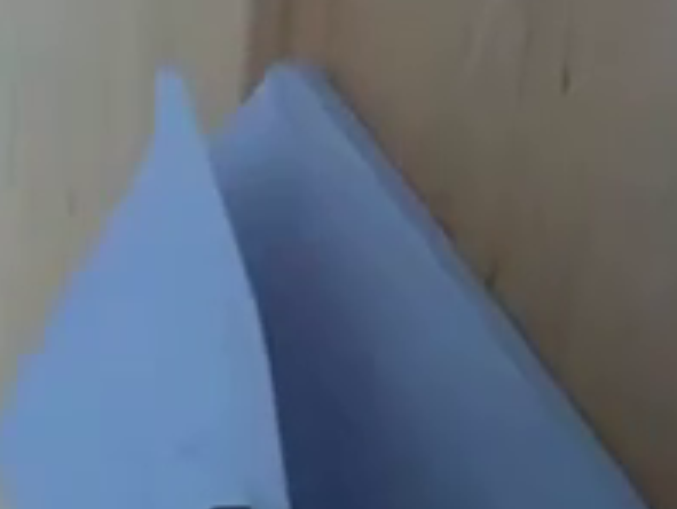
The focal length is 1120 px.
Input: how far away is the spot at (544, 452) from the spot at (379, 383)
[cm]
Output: Roughly 1.9 cm.
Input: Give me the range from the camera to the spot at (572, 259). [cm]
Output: Roughly 11.4 cm.
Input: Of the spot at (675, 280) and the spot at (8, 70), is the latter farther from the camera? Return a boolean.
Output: True
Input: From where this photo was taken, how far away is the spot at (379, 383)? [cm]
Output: Roughly 12.1 cm.
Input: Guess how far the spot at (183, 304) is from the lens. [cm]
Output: Roughly 12.4 cm.
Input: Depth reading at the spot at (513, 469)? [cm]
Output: Roughly 11.5 cm.
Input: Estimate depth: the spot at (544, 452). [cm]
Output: Roughly 11.4 cm.
